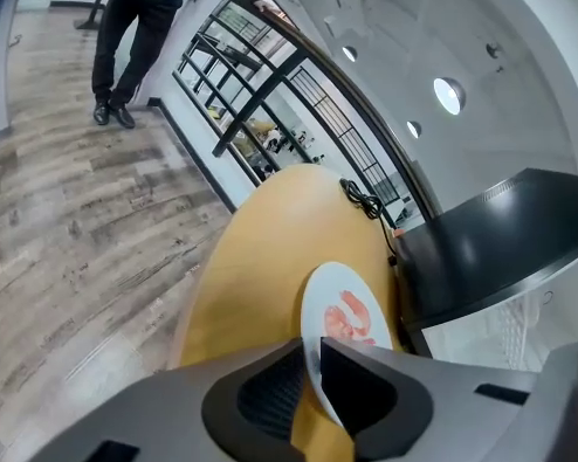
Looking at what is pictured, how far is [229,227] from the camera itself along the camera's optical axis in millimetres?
119

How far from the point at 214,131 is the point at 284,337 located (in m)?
1.365

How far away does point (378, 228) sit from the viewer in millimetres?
451

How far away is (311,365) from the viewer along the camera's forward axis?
0.099 metres

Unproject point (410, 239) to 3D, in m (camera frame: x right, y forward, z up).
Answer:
(0.314, 0.399, -0.015)

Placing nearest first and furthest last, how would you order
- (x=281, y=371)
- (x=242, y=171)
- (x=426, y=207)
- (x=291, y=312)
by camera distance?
(x=281, y=371) < (x=291, y=312) < (x=426, y=207) < (x=242, y=171)

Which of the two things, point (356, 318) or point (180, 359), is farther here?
point (356, 318)

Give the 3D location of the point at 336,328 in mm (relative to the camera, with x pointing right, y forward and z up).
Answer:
(38, 127, -79)

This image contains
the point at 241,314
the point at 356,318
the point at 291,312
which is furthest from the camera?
the point at 356,318

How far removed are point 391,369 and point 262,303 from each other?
0.078 meters

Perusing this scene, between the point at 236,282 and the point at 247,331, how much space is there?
2.9 centimetres

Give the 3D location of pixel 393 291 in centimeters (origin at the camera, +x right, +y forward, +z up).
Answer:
(20.7, 30.0, -11.8)

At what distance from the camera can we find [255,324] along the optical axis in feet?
0.305

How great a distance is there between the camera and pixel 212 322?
0.261 feet

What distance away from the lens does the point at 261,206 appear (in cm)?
15.5

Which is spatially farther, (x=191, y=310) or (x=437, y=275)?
(x=437, y=275)

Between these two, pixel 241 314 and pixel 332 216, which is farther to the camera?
pixel 332 216

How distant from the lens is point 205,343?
0.072 metres

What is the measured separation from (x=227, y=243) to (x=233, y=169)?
1207 mm

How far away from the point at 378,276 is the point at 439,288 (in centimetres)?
10.2

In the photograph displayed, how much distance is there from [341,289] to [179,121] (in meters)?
1.454

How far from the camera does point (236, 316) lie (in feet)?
0.291

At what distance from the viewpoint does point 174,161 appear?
0.994 metres
